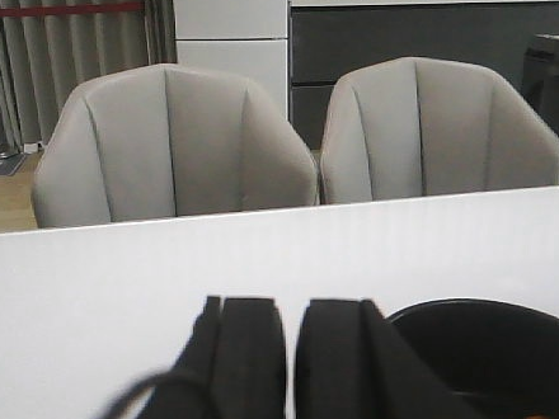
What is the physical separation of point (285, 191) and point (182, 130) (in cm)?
21.3

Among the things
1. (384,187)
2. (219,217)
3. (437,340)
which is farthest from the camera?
(384,187)

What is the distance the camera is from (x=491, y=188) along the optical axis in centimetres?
118.3

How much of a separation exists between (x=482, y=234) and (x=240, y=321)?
0.76 meters

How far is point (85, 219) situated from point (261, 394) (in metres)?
0.97

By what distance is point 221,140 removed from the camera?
1101 millimetres

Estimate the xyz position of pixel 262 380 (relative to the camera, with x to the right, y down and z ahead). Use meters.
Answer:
(-0.003, 0.025, 0.094)

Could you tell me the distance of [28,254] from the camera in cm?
77.3

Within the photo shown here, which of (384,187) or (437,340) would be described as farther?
(384,187)

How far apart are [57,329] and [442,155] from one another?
2.670 feet

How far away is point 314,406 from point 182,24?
272.9 cm

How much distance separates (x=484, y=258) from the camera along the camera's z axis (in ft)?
2.47

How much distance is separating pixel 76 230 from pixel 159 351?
0.32 metres

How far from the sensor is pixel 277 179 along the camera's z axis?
3.535 feet

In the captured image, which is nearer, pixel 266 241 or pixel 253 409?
pixel 253 409

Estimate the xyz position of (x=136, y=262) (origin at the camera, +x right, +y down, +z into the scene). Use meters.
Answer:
(-0.171, 0.063, 0.755)

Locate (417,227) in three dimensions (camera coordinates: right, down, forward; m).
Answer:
(0.185, 0.025, 0.837)

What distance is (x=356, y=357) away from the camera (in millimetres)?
100

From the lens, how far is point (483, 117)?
1.18m

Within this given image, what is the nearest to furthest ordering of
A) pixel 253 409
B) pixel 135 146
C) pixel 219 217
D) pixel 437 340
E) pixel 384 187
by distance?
pixel 253 409 → pixel 437 340 → pixel 219 217 → pixel 135 146 → pixel 384 187

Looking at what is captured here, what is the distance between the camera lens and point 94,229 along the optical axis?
84.7 centimetres

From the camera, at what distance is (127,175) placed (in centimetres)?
107.0

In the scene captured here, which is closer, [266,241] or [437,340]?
[437,340]
